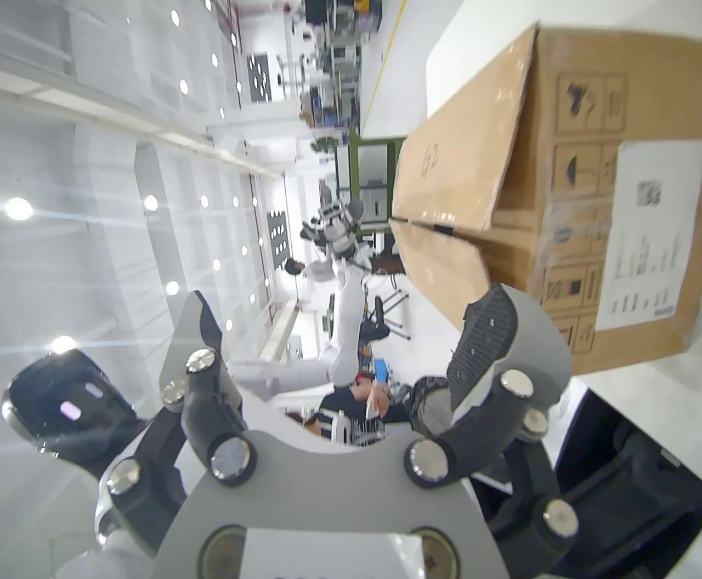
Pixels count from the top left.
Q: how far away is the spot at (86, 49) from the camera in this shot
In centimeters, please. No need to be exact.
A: 249 cm
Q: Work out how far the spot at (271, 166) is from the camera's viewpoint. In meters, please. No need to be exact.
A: 6.32 m
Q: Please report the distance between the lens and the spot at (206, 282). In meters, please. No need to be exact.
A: 4.96 m
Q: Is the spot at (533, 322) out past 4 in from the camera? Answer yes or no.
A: no
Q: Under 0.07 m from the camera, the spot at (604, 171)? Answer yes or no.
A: no
